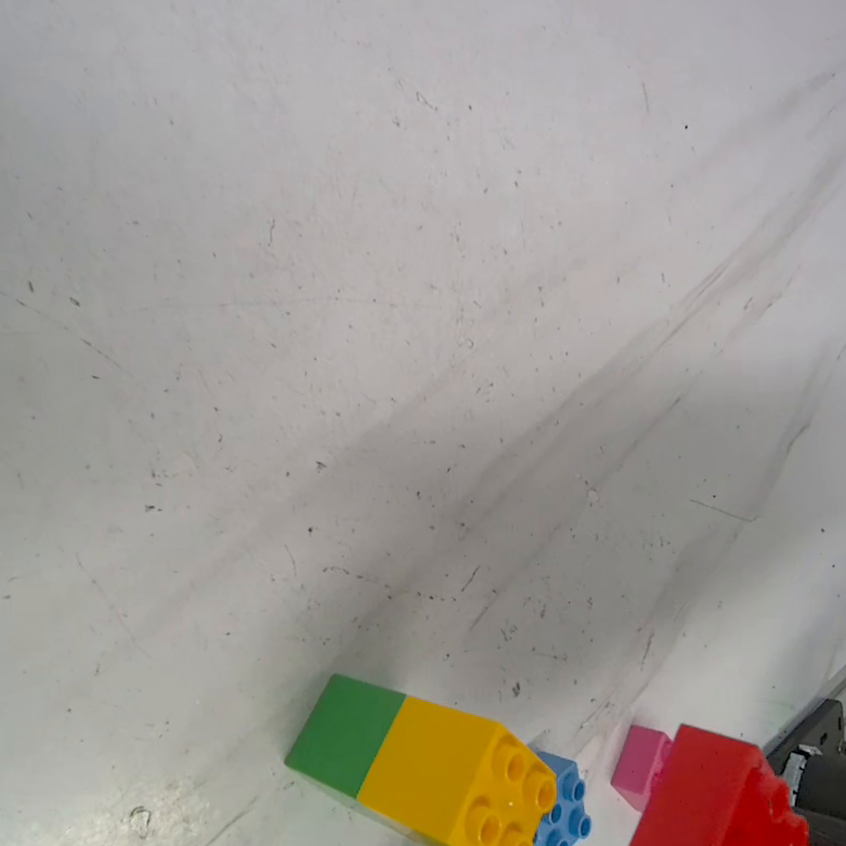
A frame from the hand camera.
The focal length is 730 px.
Question: What's the real length of the yellow lego brick, longest dimension? Roughly is fine.
Answer: 2 inches.

Question: Looking at this photo, what's the depth of the yellow lego brick? Roughly is fine.
Answer: 7 inches.

